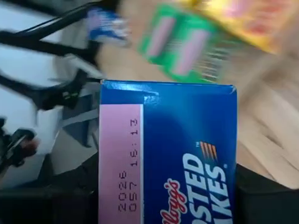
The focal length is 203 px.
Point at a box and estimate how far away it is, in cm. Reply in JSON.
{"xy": [166, 162], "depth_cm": 6.4}
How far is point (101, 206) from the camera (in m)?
0.063
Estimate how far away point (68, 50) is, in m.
0.692
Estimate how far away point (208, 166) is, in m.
0.063
